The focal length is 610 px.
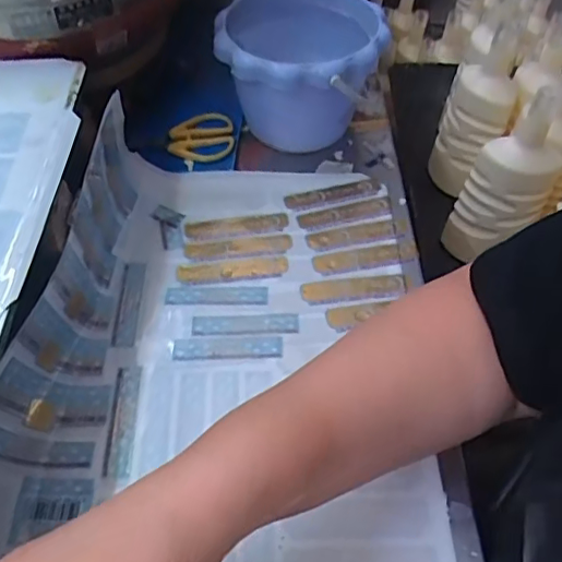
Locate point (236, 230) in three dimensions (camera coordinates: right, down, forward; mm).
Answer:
(-39, -44, 537)

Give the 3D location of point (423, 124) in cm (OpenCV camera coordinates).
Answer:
(25.6, -28.0, 110.1)

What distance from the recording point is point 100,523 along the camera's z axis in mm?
236

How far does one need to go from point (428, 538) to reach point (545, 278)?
18.0 centimetres

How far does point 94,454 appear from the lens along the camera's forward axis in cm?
41.5

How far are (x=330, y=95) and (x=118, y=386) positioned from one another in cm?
28.9

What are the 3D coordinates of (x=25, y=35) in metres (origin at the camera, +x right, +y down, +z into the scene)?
(-0.193, -0.186, 0.457)

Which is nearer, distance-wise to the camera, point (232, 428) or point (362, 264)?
point (232, 428)

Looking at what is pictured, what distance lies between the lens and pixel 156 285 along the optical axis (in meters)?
0.504

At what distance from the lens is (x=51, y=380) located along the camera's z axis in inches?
17.14

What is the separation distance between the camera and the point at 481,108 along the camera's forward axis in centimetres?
80.9

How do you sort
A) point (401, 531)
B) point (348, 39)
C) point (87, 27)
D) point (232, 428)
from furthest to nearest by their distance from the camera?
point (348, 39)
point (87, 27)
point (401, 531)
point (232, 428)

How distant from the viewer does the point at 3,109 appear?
0.434 meters

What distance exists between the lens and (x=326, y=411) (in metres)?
0.281

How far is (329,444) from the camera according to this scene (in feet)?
0.918

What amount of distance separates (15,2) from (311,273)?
0.980 feet

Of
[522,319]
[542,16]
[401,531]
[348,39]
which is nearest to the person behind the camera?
[522,319]

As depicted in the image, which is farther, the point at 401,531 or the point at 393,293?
the point at 393,293

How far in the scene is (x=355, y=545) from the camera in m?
0.383

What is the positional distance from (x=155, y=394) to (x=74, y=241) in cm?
12.3

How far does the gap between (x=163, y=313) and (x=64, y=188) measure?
0.125m

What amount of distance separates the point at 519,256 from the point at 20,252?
0.288 m
